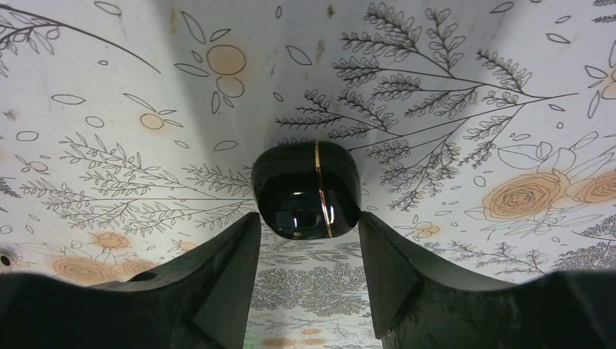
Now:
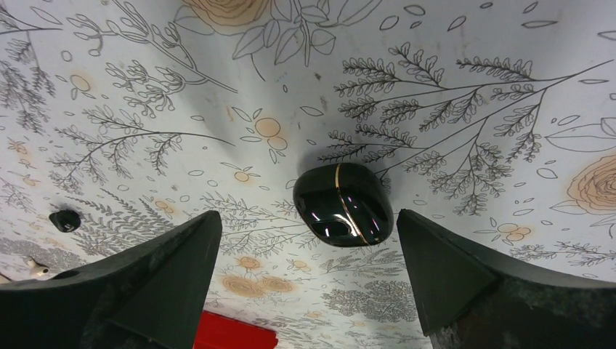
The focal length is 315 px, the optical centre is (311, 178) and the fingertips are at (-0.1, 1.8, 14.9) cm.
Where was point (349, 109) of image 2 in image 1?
[346, 68]
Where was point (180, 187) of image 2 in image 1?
[24, 117]
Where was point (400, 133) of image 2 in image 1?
[384, 113]
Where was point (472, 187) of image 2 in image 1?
[417, 183]
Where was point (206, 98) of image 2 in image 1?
out of view
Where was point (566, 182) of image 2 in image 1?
[487, 191]
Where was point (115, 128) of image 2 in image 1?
out of view
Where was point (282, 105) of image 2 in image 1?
[263, 34]
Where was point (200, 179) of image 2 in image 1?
[73, 111]
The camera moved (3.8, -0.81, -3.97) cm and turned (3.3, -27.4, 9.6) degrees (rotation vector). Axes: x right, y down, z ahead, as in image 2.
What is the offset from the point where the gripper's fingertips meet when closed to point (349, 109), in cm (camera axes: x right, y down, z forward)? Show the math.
Match in image 1: (346, 68)
Lens distortion: small
With the camera's turn undone = (346, 68) rotated by (-3.3, 27.4, -9.6) degrees = (495, 52)
Disparity in x = 495 - 349 = 146 px
Pixels from centre = 495 - 311 = 184 px
Depth = (focal length * move right - pixels from centre * move ahead) / disparity = (315 * 3.8 - 184 * (-3.97)) / 146 = (1197 - (-730.48)) / 146 = 1927.48 / 146 = 13.2 cm
Right of the camera = (x - centre x) * depth / focal length = (349 - 311) * 13.2 / 315 = 1.6 cm
Down from the camera = (y - centre y) * depth / focal length = (109 - 178) * 13.2 / 315 = -2.9 cm
Offset = (right, down, depth) - fingertips = (1.6, -2.9, 13.2) - (-0.1, 1.8, 14.9) = (1.7, -4.7, -1.7) cm
Between the fingers? no
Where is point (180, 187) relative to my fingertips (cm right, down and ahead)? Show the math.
Match in image 1: (24, 117)
Lens distortion: small
With the camera's turn undone = (24, 117) rotated by (-3.3, 27.4, -9.6) degrees = (224, 174)
Disparity in x = 224 - 180 = 44 px
Pixels from centre = 224 - 311 = -87 px
Depth = (focal length * move right - pixels from centre * move ahead) / disparity = (315 * 3.8 - (-87) * (-3.97)) / 44 = (1197 - 345.39) / 44 = 851.61 / 44 = 19.4 cm
Right of the camera = (x - centre x) * depth / focal length = (180 - 311) * 19.4 / 315 = -8.1 cm
Down from the camera = (y - centre y) * depth / focal length = (187 - 178) * 19.4 / 315 = 0.6 cm
Offset = (right, down, depth) - fingertips = (-8.1, 0.6, 19.4) - (-0.1, 1.8, 14.9) = (-8.0, -1.2, 4.5) cm
Between the fingers? no
